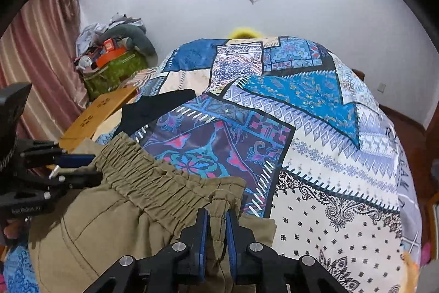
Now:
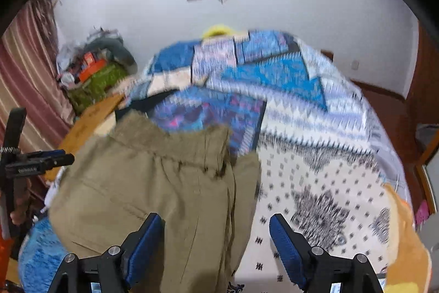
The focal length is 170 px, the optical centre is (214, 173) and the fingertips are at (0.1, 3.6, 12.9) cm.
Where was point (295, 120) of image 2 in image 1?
[324, 157]
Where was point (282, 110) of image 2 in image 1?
[312, 142]
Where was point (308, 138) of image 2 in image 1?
[335, 184]
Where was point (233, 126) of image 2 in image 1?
[249, 158]
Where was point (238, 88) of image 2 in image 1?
[263, 105]
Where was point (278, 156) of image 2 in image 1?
[298, 204]
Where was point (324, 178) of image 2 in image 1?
[344, 239]
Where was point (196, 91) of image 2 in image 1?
[211, 102]
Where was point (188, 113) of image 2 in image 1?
[197, 130]
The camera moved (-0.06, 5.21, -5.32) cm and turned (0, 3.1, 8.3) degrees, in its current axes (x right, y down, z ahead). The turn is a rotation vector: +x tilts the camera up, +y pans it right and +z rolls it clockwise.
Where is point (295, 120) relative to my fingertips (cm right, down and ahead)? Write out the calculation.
Match in image 1: (324, 157)
Lens distortion: too large to triangulate
Estimated depth ~ 28.3 cm
Right of the camera ~ 15.1 cm
Down from the camera ~ -9.9 cm
From the fingertips = (right, down, depth) - fingertips = (15.1, -9.9, 28.3) - (0.1, 3.6, 12.9) = (15.0, -13.5, 15.4) cm
If I closed now, would that point be between the fingertips? no
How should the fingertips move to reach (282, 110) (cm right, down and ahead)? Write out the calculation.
Match in image 1: (312, 142)
Lens distortion: too large to triangulate
Estimated depth ~ 28.6 cm
Right of the camera ~ 12.8 cm
Down from the camera ~ -11.8 cm
From the fingertips = (right, down, depth) - fingertips = (12.8, -11.8, 28.6) - (0.1, 3.6, 12.9) = (12.7, -15.4, 15.7) cm
If I closed now, would that point be between the fingertips? no
